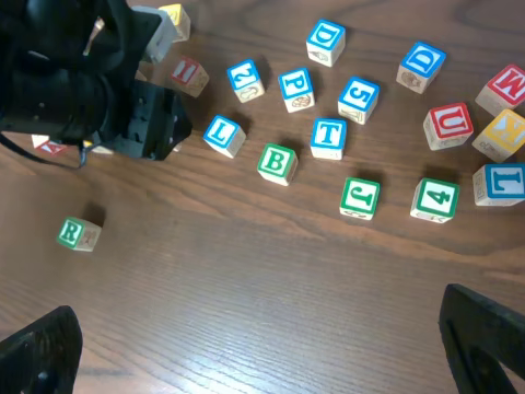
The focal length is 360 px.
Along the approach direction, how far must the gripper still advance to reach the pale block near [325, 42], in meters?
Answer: approximately 0.322 meters
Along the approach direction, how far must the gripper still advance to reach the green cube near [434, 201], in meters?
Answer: approximately 0.201 meters
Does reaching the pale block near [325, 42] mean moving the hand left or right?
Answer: right
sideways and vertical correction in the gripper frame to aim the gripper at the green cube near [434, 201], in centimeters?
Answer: 15.8 centimeters to the right, 5.9 centimeters down
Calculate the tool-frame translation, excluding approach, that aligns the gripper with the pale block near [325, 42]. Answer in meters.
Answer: 0.077 meters to the right, 0.064 meters up
